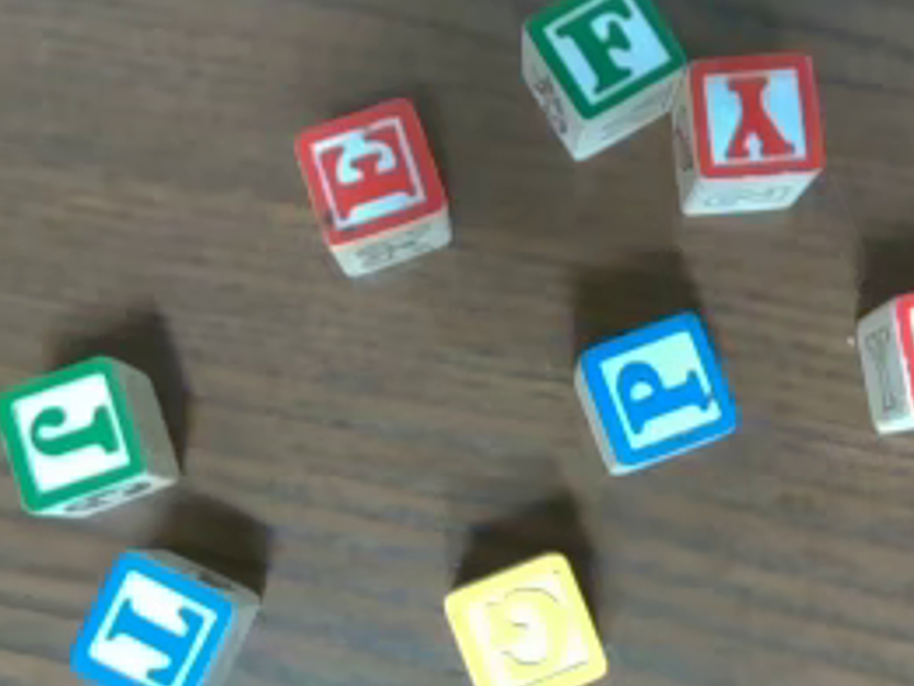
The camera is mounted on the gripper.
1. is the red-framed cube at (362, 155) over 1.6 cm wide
Yes
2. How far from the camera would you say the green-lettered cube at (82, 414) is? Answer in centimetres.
26.6 cm
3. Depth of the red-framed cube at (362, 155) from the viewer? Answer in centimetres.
27.2 cm
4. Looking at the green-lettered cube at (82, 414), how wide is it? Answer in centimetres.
3.5 cm
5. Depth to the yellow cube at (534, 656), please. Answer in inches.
10.3 in
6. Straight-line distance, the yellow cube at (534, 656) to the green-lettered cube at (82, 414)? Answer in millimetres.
119 mm
